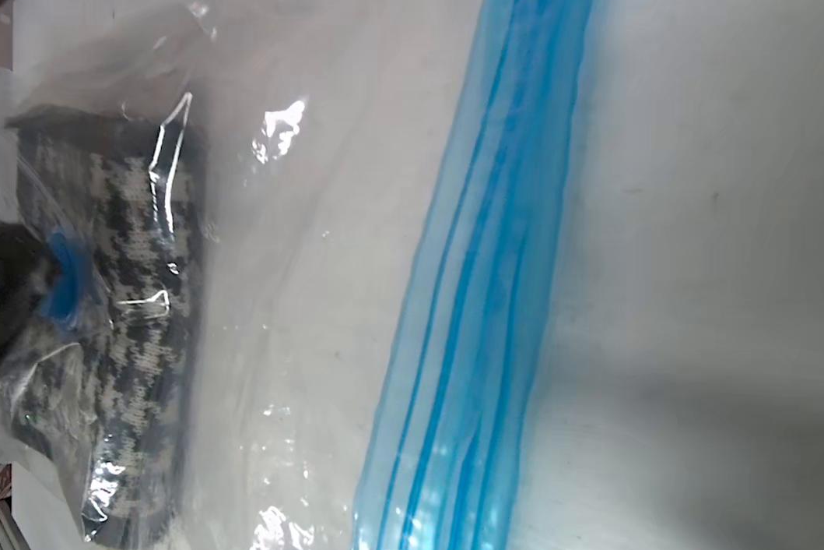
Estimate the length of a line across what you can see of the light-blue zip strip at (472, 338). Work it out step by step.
True size: about 4.1 cm
Edge pixels: (398, 324), (539, 352)
Size in the image = sqrt((539 - 398)^2 + (352 - 324)^2) = 144 px
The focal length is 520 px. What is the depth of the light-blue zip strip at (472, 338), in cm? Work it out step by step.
Distance from the camera = focal length * true size / size in the image = 520 * 4.1 / 144 = 14.8 cm
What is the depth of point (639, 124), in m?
0.11
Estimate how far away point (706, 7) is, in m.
0.10
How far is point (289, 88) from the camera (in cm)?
19.4
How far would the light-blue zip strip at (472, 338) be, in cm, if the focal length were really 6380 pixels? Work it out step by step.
Distance from the camera = focal length * true size / size in the image = 6380 * 4.1 / 144 = 181.7 cm
